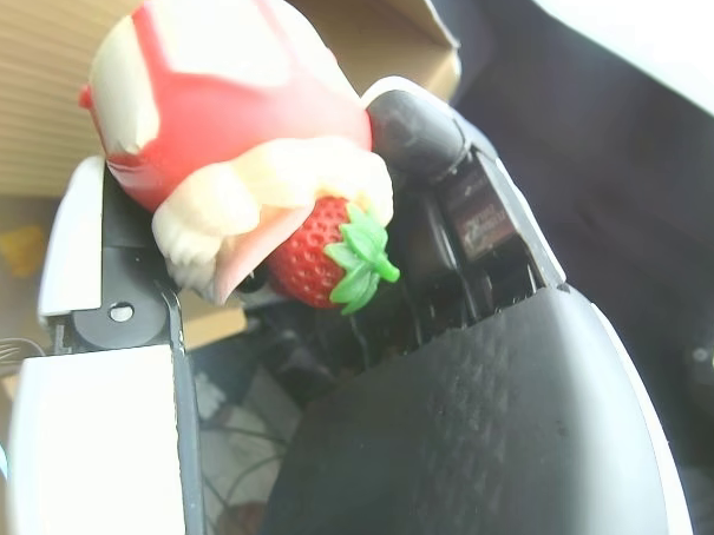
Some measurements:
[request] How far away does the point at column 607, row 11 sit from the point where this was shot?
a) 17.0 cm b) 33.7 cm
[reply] b)
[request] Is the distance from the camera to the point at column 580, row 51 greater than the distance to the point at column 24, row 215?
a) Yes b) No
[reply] a)
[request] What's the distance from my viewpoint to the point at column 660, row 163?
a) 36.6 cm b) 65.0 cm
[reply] a)
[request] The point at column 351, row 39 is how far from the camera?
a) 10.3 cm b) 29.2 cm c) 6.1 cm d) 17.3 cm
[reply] b)
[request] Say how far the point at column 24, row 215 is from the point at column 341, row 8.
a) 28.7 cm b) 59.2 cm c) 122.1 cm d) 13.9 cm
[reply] a)
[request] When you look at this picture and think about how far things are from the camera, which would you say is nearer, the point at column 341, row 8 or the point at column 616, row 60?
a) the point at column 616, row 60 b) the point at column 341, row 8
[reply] b)
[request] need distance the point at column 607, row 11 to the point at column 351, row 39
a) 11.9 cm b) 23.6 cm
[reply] b)
